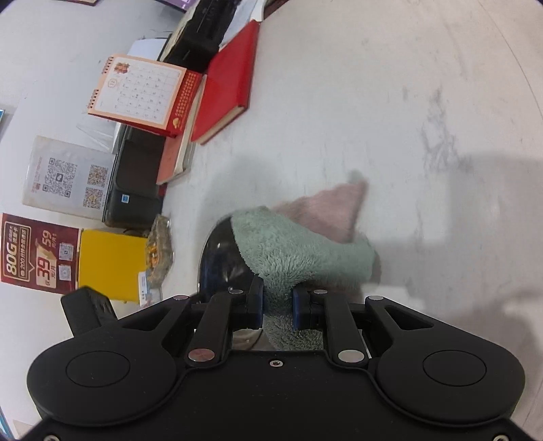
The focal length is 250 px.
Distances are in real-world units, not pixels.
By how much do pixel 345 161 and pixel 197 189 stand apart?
0.339 meters

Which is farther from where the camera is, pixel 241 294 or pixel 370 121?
pixel 370 121

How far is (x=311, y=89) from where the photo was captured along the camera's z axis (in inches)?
10.51

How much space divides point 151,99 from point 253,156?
13.80 inches

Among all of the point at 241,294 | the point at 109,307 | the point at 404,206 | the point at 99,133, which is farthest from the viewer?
the point at 99,133

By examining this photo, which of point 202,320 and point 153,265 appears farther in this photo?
point 153,265

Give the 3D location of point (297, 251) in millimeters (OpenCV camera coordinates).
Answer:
(11, 15, 128)

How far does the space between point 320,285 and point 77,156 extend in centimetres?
78.9

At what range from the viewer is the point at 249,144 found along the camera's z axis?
35.1 centimetres

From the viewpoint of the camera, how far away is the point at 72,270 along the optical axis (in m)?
0.557

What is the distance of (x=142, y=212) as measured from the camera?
2.074 ft

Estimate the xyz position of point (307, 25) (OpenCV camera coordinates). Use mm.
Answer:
(48, -291, 295)

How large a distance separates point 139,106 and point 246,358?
593 mm

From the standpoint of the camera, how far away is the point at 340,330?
69mm

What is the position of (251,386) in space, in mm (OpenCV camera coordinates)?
(-5, 36, 47)

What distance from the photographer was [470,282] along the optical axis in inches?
4.71

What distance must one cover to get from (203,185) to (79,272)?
1.516 feet

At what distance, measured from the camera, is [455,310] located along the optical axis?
0.124 meters

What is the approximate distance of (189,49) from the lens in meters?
0.624

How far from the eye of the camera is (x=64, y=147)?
53.6cm

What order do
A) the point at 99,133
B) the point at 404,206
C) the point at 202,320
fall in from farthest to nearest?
the point at 99,133
the point at 404,206
the point at 202,320

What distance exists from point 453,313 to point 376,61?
0.227 meters

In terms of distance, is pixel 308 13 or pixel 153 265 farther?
pixel 153 265
